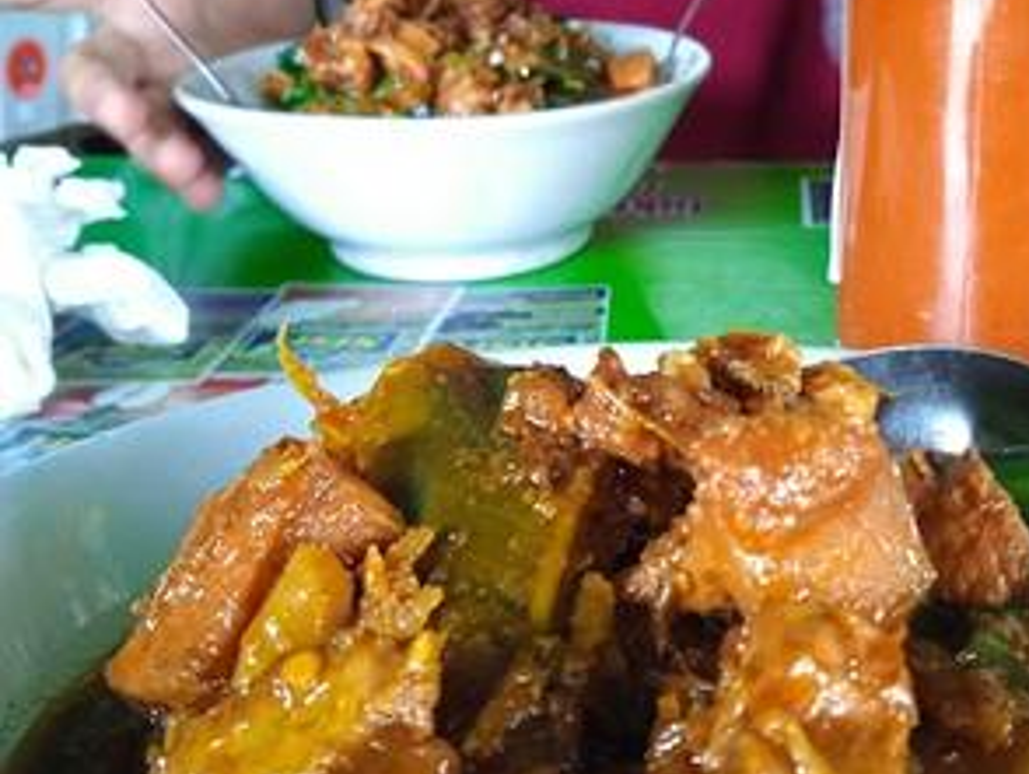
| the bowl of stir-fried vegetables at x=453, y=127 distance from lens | 0.730 m. |
